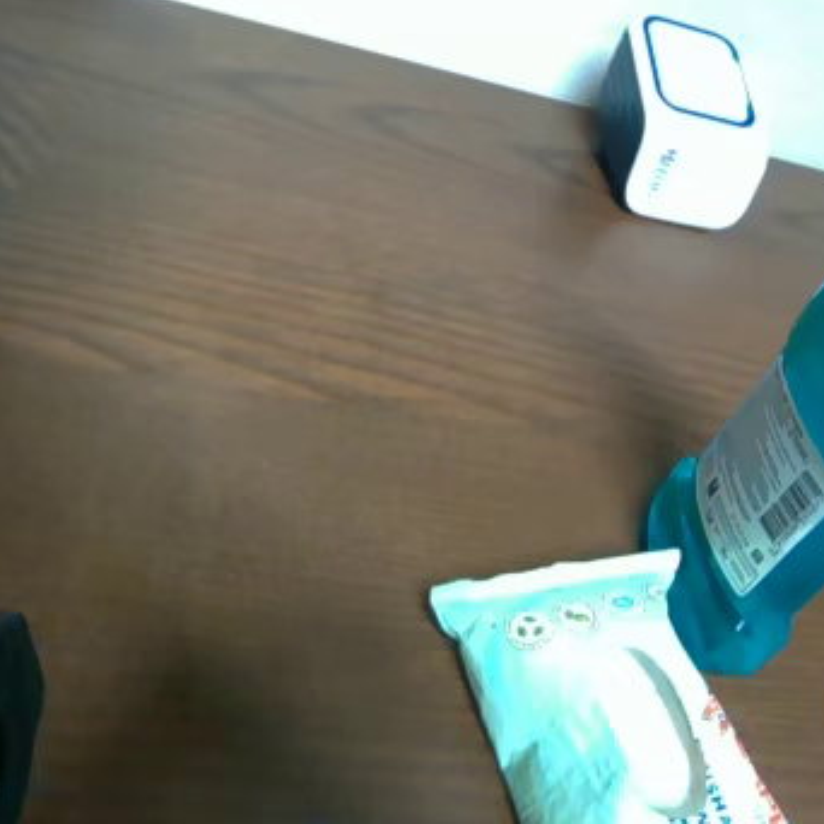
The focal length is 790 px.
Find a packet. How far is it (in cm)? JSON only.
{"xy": [618, 750], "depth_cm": 20.4}
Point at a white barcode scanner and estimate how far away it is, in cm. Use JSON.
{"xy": [683, 126], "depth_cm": 45.6}
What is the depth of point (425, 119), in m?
0.50
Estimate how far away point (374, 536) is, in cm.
26.8
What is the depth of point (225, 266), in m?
0.34
